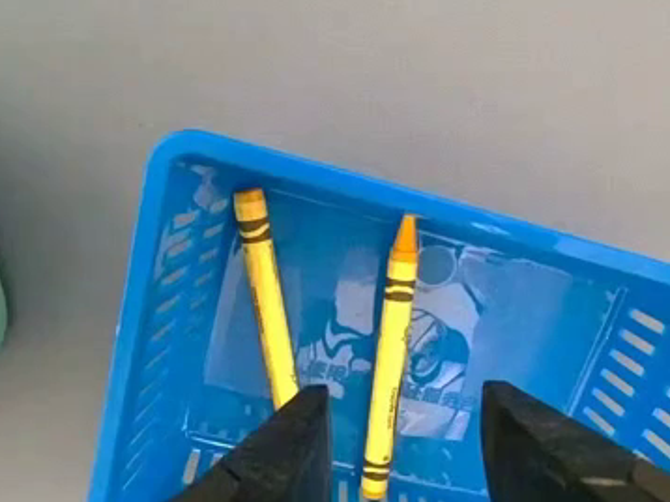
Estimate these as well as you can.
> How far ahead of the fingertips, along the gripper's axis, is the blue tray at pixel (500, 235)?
2.7 centimeters
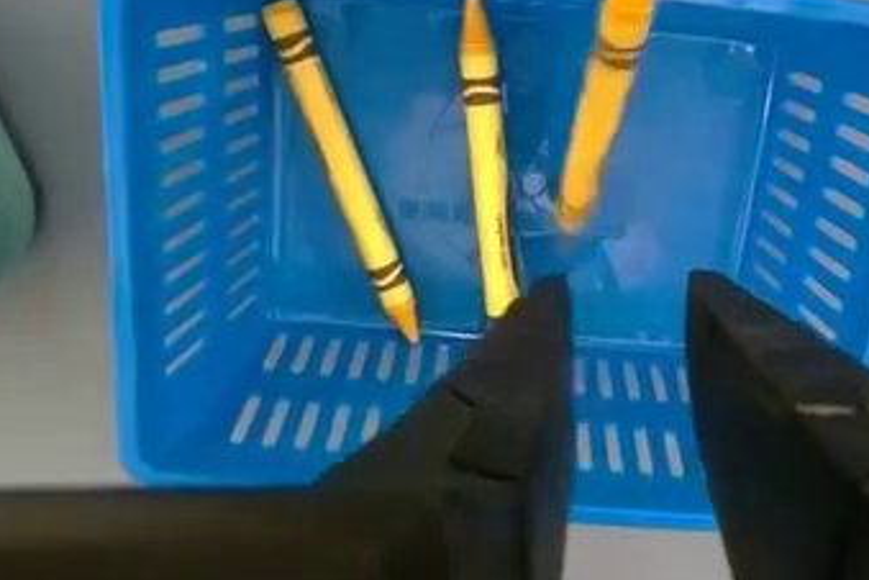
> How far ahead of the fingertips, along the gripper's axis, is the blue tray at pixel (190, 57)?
6.8 centimeters
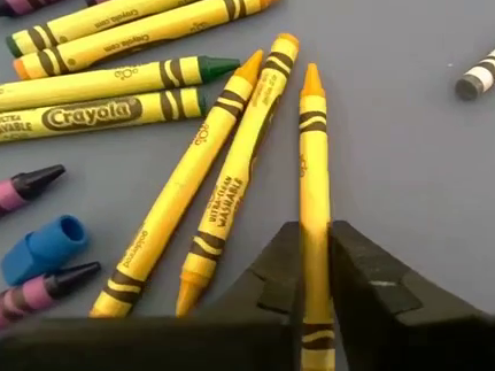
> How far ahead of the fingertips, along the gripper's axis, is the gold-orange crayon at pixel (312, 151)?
1.0 centimeters
